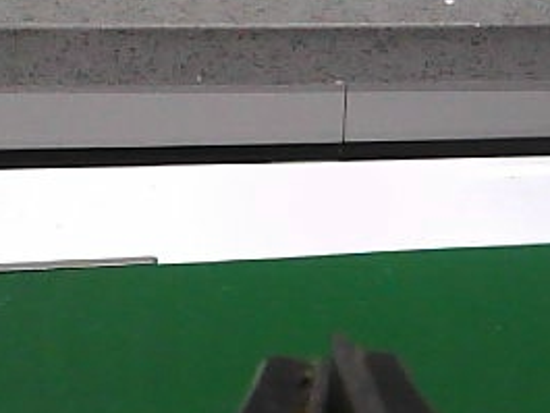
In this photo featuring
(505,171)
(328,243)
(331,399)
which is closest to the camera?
(331,399)

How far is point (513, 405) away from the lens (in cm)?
38.0

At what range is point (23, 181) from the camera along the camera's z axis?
0.629 m

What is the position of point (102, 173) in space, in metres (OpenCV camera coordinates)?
(-0.107, -0.021, 0.637)

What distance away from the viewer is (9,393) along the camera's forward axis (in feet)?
1.281

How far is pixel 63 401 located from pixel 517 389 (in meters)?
0.172

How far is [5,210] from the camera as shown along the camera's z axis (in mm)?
605

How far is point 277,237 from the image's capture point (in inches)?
22.93

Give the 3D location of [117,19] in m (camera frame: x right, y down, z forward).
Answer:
(-0.091, -0.108, 0.594)

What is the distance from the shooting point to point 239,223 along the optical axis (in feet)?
1.949

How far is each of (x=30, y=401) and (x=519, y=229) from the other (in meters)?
0.312

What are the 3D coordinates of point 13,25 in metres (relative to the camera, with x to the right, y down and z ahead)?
(-0.149, -0.103, 0.587)

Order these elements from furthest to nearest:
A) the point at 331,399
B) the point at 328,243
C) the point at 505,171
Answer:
the point at 505,171 → the point at 328,243 → the point at 331,399

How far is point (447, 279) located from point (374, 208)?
0.544ft

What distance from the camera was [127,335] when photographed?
41.6cm

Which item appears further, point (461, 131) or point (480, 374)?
point (461, 131)

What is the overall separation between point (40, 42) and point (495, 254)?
0.295 meters

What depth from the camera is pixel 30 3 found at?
612 mm

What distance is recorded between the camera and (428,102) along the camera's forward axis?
2.071 ft

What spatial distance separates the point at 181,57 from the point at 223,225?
10.2 cm

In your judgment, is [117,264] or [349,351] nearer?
[349,351]

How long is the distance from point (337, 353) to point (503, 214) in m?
0.486

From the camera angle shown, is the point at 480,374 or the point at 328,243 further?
the point at 328,243
